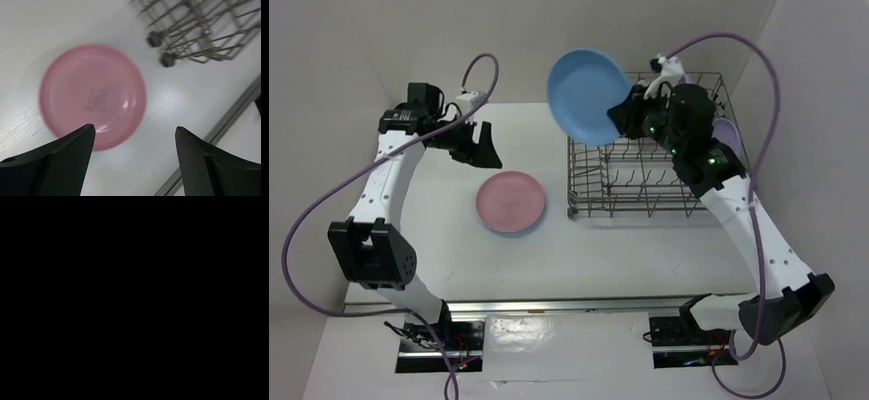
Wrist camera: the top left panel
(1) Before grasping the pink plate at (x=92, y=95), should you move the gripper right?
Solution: No.
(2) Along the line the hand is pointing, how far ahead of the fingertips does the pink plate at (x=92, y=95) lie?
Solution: ~15.5 cm.
